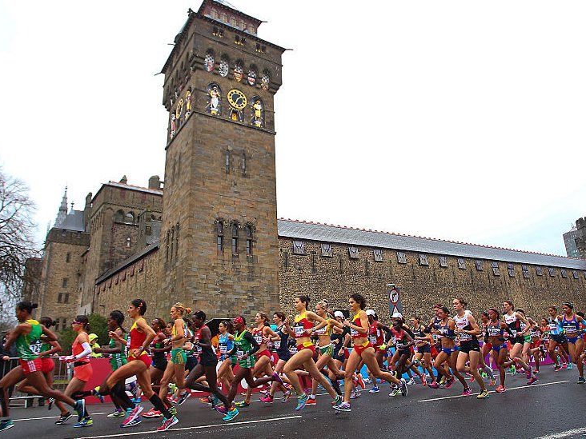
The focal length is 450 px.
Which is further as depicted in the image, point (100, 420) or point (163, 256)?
point (163, 256)

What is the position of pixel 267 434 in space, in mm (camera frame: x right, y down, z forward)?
(-355, 2974, 6272)

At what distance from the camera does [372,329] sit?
11.6 meters

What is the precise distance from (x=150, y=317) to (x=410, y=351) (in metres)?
21.8

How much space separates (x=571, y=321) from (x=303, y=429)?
10.6m

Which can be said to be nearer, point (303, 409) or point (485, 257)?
point (303, 409)

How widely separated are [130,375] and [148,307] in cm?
2394

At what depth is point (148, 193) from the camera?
51976 millimetres

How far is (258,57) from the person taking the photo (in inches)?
1162

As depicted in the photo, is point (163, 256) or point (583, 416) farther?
point (163, 256)

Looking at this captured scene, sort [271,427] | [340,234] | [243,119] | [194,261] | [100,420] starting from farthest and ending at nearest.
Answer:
[340,234], [243,119], [194,261], [100,420], [271,427]

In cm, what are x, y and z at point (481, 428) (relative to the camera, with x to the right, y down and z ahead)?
(256, 285, 636)

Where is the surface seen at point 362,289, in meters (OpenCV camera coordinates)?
(5.05, 5.18, 33.84)

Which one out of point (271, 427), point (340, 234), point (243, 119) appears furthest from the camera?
point (340, 234)

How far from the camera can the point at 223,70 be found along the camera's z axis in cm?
2787

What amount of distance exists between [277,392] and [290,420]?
602cm

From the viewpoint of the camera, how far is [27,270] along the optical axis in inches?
989

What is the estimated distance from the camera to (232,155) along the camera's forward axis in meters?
26.5

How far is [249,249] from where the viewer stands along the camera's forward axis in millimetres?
25366

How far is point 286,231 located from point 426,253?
45.0ft

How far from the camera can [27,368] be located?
6.86 metres

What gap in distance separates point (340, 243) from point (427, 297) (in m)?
9.37

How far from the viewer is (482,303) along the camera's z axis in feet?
135
